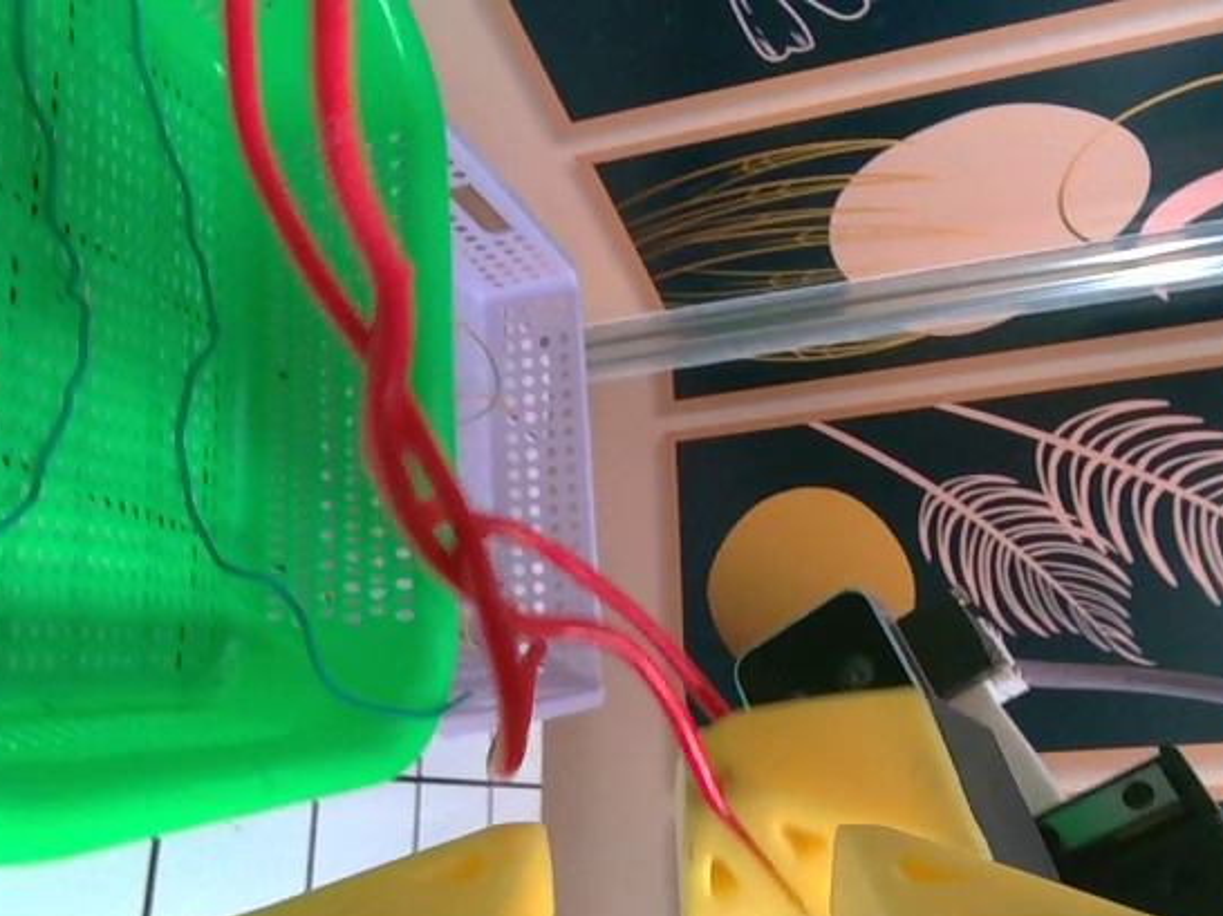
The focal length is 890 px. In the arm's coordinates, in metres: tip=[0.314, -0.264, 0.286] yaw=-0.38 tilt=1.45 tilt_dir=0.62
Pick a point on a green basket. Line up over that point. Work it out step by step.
Green basket: at (101, 762)
Spot straight below the gripper: left of the picture
Offset right in the picture ≈ 0.110 m
Offset up in the picture ≈ 0.054 m
Picture right, in the arm's axes = (cos(yaw), sin(yaw)) = (cos(-0.38), sin(-0.38)) = (0.929, -0.371)
Picture up, in the arm's axes = (-sin(yaw), cos(yaw)) = (0.371, 0.929)
Move = offset right × picture right + offset up × picture up = 0.110 × (0.929, -0.371) + 0.054 × (0.371, 0.929) = (0.122, 0.009) m
New position = tip + move = (0.314, -0.264) + (0.122, 0.009) = (0.436, -0.255) m
Distance to move = √(0.122² + 0.009²) = 0.122 m
Already lined up (within 0.02 m)? 0.122 ≥ 0.02, so no
